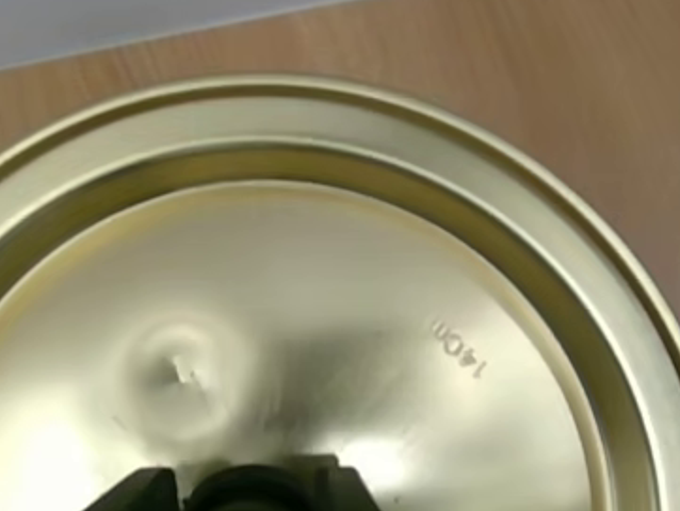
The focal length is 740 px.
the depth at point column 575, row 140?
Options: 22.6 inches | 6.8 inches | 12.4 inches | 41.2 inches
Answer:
12.4 inches
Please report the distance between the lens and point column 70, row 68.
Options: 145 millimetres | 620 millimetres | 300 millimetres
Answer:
300 millimetres
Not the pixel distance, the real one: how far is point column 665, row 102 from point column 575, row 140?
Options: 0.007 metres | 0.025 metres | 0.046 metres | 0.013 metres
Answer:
0.046 metres
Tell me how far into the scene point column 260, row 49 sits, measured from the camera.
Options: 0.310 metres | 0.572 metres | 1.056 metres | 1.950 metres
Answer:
0.310 metres
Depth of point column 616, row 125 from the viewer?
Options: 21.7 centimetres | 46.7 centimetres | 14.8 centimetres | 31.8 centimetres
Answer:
31.8 centimetres
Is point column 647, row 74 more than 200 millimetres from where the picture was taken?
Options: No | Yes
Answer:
Yes
